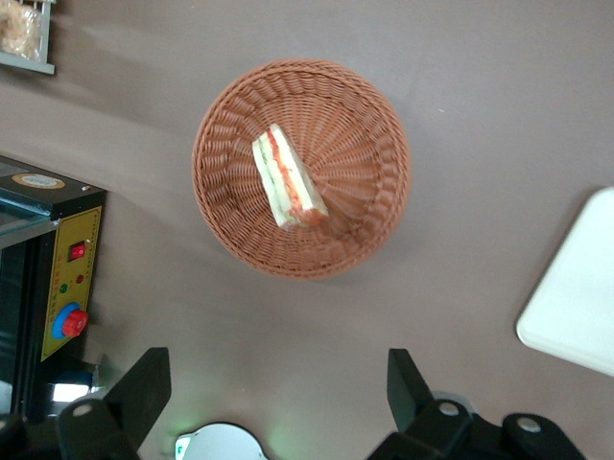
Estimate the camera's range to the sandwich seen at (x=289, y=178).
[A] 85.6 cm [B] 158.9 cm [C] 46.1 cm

C

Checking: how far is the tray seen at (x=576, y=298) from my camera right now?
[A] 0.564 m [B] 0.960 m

A

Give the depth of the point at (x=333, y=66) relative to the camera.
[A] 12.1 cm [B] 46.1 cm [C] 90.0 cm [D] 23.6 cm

B

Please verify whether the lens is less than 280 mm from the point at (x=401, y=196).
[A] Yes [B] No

B

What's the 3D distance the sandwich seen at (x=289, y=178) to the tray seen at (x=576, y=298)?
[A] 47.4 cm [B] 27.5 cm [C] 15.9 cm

A

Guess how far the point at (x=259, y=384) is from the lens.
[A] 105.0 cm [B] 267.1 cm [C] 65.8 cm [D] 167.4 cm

C

